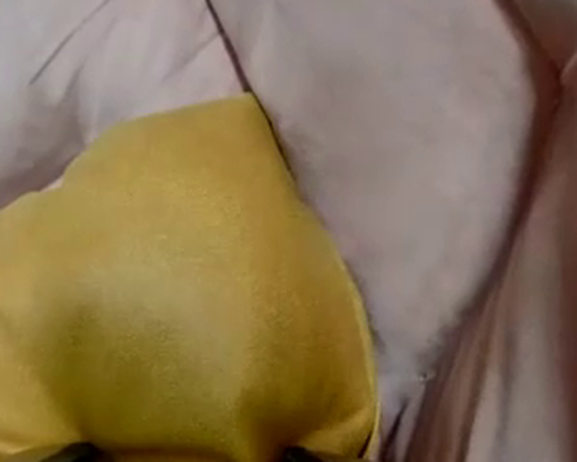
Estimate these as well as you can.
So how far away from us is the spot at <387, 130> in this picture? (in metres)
around 0.091 metres
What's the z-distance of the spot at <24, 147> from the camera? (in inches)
around 6.1 inches
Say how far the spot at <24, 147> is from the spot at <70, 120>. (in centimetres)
around 3.8 centimetres
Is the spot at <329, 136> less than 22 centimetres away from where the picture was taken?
yes
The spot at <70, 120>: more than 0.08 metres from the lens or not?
yes
